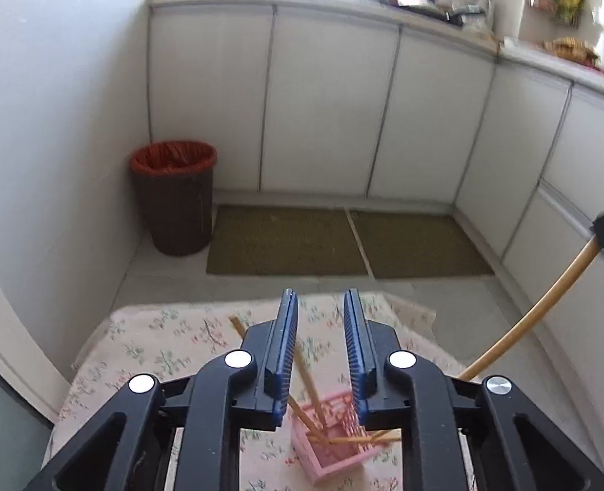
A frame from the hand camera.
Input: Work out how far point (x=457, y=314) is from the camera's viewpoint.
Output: Around 33.9 inches
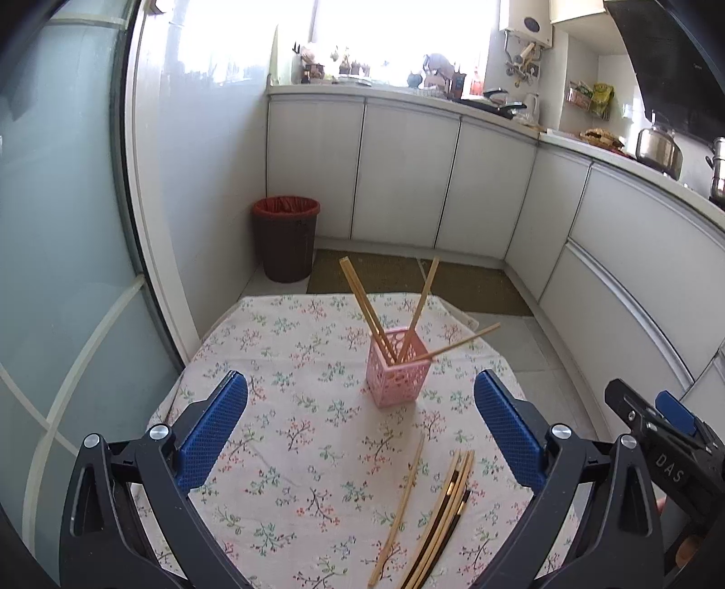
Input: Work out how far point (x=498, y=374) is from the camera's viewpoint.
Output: Around 19.1 inches
